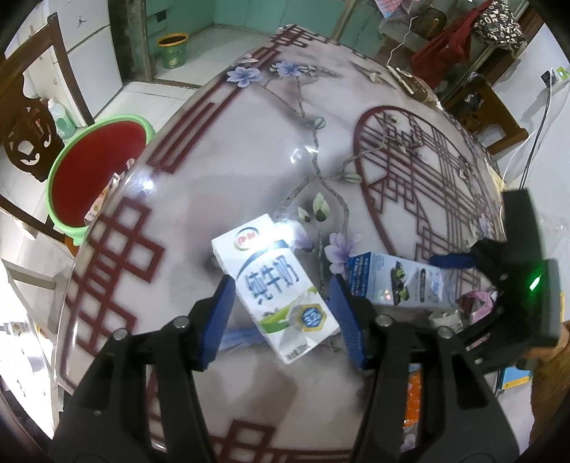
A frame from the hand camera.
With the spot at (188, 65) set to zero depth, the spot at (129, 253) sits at -46.3 in.
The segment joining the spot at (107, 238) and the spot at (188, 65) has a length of 74.0 in.
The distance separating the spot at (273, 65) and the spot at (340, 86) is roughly 5.1 in.
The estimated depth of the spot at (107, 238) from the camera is 6.5 in.
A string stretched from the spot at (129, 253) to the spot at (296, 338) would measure 6.5 in.
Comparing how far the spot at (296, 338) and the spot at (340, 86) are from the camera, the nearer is the spot at (296, 338).
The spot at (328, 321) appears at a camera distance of 6.0 in.
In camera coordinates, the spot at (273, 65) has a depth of 12.7 in.
